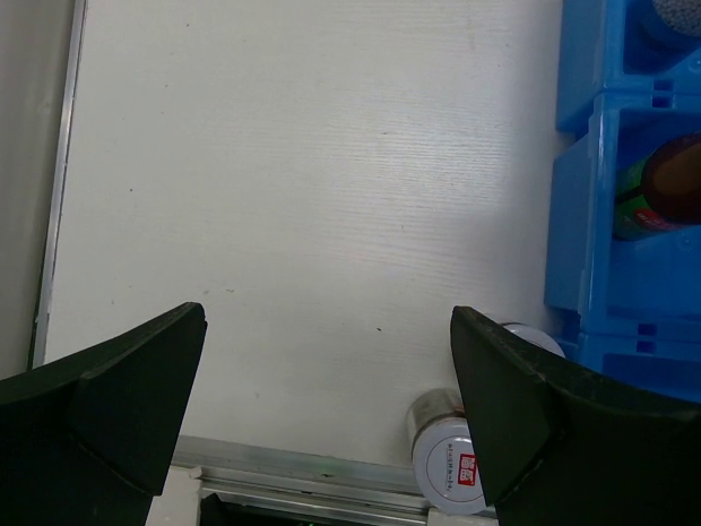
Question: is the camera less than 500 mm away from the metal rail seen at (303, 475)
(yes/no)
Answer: Yes.

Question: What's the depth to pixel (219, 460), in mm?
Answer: ~405 mm.

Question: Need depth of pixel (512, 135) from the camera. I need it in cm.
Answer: ~39.2 cm.

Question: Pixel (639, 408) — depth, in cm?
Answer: ~6.4 cm.

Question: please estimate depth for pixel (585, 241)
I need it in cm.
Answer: ~28.9 cm.

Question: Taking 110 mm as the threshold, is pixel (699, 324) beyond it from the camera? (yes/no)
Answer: Yes.

